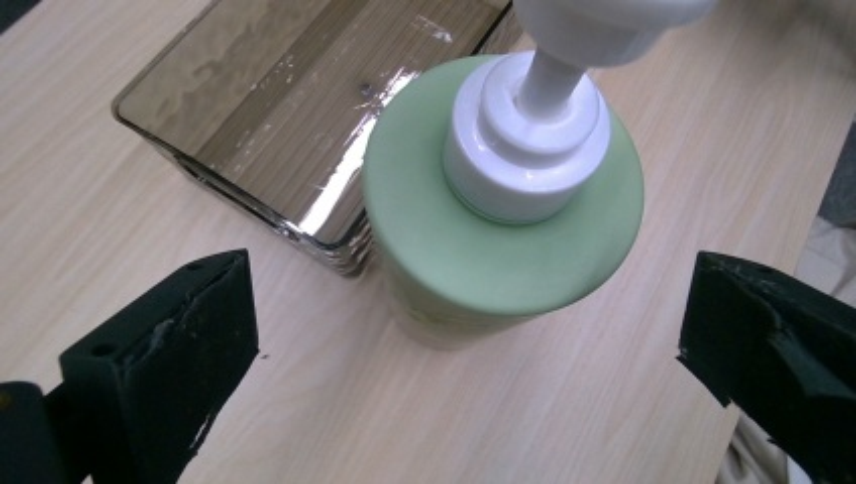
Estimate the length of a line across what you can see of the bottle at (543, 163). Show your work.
Physical span ≈ 7.5 cm
Opposite edges: (385, 111), (642, 196)
Span in the image = √((642 - 385)² + (196 - 111)²) = 271 px
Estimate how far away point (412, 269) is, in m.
0.111
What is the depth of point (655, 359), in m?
0.288
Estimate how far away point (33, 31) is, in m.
0.345
